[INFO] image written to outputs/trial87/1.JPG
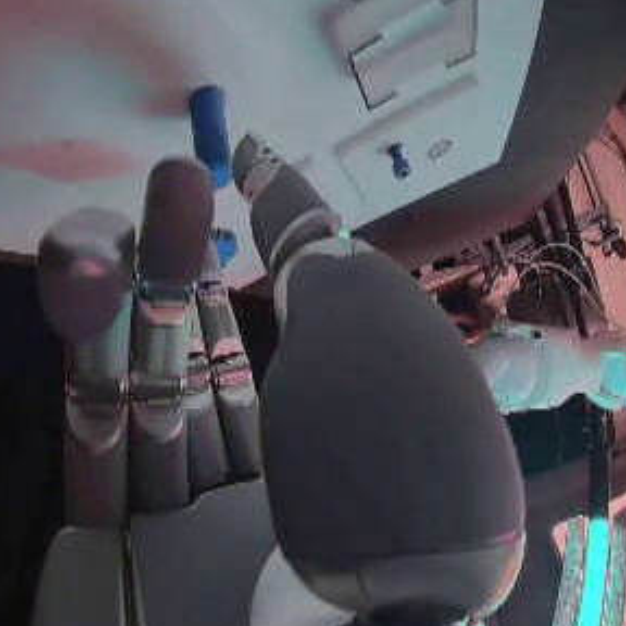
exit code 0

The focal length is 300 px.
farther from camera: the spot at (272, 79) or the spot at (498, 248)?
spot at (498, 248)
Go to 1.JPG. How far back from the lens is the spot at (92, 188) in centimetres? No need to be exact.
14
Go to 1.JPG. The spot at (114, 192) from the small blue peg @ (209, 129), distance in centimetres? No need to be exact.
9
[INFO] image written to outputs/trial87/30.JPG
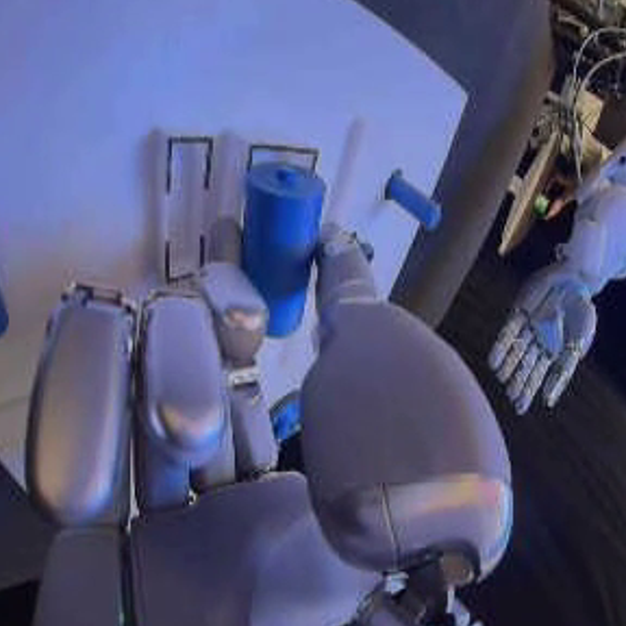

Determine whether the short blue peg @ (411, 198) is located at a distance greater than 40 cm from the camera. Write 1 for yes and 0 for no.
0
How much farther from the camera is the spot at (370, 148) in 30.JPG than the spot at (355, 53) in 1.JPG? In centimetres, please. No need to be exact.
5
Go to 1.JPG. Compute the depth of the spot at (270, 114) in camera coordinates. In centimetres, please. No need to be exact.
15
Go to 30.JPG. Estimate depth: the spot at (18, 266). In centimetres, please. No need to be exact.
7
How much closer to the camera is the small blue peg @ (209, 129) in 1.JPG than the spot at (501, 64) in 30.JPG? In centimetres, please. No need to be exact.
12
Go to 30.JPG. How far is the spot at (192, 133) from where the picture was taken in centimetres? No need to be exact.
10
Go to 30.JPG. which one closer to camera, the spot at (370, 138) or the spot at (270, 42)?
spot at (270, 42)
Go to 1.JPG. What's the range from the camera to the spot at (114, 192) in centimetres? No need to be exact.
15
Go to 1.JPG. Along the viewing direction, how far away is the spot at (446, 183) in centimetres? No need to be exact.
31
